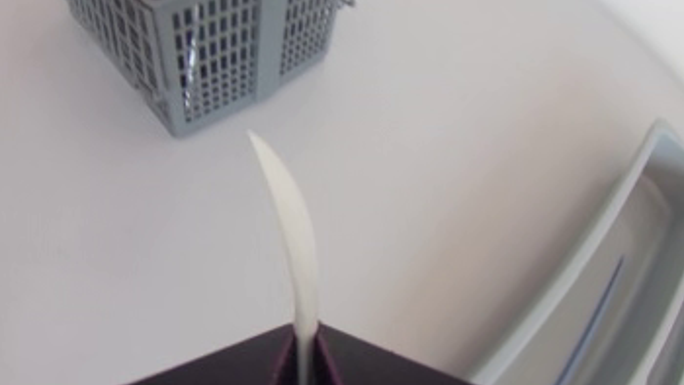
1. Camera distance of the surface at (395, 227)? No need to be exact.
0.28 m, roughly.
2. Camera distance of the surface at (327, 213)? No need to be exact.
0.28 m, roughly.
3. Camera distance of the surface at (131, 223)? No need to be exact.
0.25 m, roughly.
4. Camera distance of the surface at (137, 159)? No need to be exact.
0.27 m, roughly.
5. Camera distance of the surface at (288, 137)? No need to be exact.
0.30 m, roughly.
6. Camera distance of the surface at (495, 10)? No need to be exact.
0.45 m, roughly.
